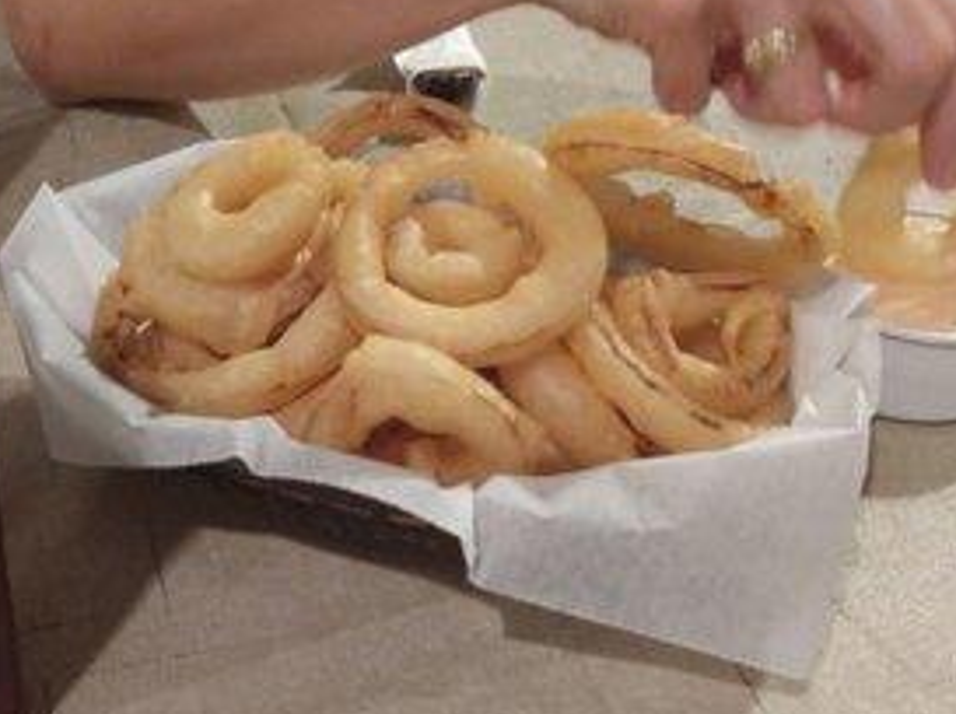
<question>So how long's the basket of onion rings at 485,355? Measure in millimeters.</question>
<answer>244 millimeters.</answer>
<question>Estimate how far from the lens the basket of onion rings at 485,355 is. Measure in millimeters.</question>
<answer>534 millimeters.</answer>
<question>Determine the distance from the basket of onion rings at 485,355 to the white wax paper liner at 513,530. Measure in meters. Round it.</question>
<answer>0.05 meters.</answer>
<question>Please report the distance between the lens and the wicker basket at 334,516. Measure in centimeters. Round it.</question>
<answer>57 centimeters.</answer>
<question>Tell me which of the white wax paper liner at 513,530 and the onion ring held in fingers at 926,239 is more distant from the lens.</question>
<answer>The onion ring held in fingers.</answer>
